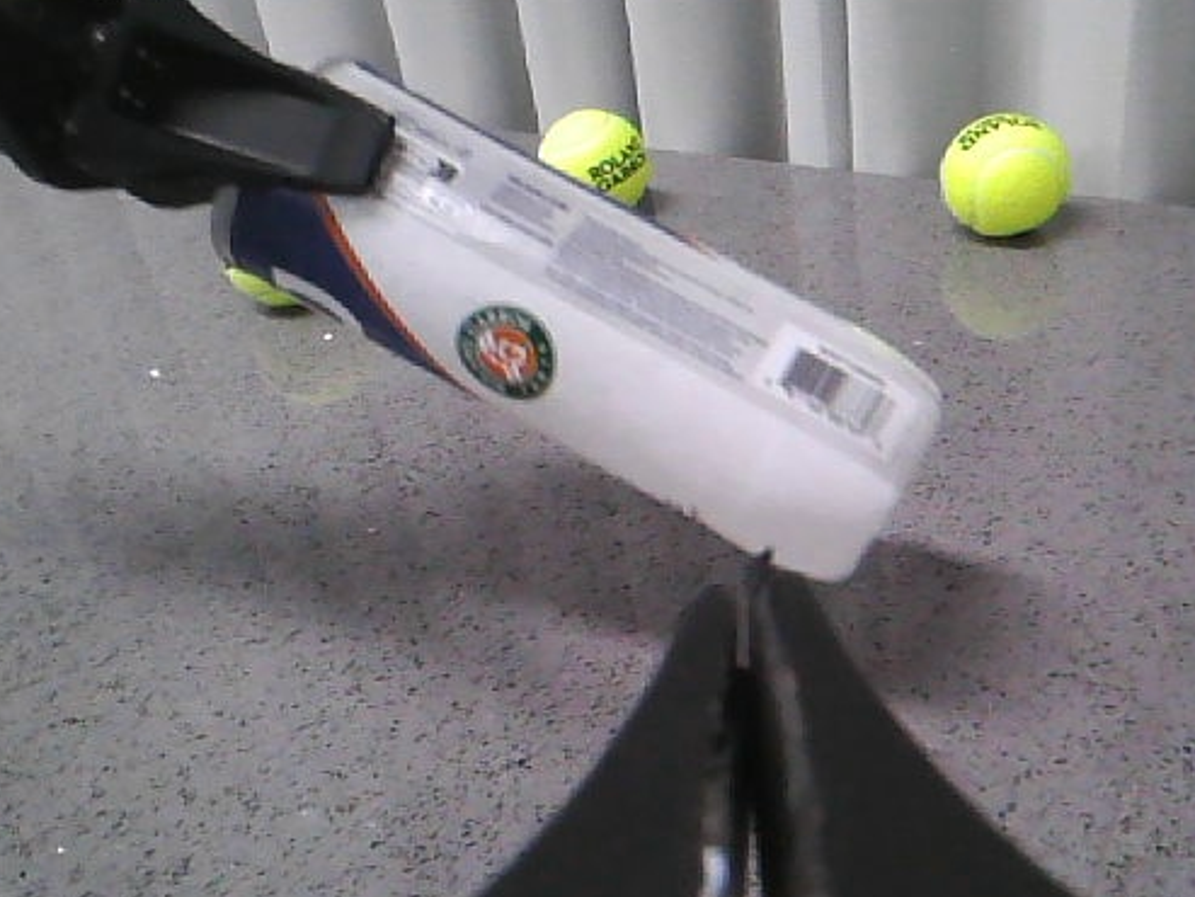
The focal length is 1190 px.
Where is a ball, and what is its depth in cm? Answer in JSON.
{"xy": [1009, 163], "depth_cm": 63.8}
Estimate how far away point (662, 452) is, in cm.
32.4
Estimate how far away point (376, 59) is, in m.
1.00
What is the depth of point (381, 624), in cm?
43.5
